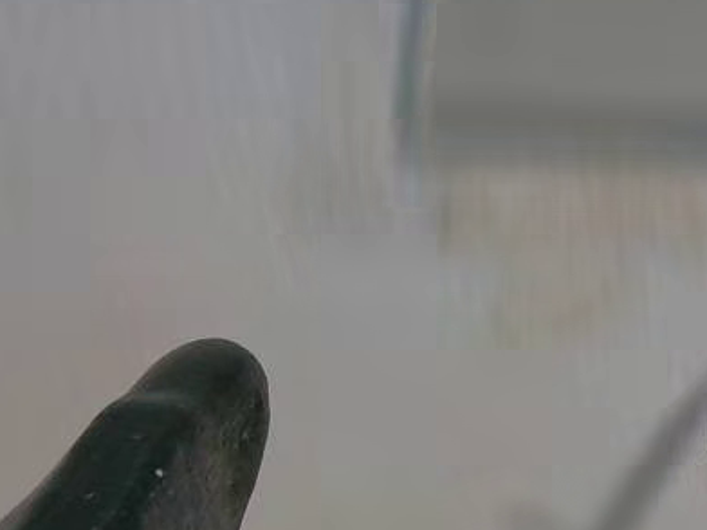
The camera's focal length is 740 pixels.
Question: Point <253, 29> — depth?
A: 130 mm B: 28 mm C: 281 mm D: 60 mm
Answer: A

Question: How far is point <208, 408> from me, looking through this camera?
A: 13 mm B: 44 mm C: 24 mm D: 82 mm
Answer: D

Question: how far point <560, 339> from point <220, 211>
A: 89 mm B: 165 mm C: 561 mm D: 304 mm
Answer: A

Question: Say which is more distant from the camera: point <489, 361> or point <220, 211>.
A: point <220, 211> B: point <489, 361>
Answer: B

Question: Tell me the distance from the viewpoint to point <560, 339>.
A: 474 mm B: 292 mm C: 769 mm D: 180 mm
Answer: D

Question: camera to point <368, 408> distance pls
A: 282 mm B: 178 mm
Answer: B

